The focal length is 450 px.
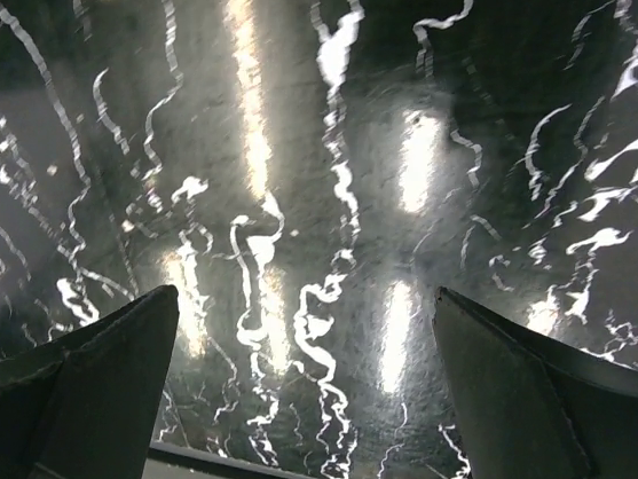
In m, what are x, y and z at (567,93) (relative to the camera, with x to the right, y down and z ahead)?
(0.089, -0.052, 0.162)

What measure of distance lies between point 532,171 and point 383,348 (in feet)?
0.440

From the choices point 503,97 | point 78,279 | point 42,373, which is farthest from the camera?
point 78,279

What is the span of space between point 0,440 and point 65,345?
0.033 meters

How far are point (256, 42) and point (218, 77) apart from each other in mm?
23

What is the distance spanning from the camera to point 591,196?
7.22 inches

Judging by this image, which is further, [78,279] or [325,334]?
[78,279]

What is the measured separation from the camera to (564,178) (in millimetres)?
181

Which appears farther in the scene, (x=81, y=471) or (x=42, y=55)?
(x=42, y=55)

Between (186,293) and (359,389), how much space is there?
0.128m

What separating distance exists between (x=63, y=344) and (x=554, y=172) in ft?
0.589

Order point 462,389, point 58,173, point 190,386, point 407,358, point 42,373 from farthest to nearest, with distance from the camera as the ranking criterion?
point 190,386
point 407,358
point 58,173
point 462,389
point 42,373

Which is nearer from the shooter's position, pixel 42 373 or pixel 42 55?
pixel 42 373

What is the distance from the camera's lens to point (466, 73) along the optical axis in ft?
0.542

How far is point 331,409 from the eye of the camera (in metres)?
0.318

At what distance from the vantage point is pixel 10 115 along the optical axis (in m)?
0.222

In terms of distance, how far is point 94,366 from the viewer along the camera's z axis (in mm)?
91

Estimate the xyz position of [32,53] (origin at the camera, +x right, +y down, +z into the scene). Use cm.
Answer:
(-13.0, -8.4, 19.8)

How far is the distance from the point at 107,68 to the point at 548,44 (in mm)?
177

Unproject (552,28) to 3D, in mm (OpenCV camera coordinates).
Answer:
(78, -71, 151)

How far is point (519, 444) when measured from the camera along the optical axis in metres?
0.091

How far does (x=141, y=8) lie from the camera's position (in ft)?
0.576

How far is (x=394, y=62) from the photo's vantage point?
168mm
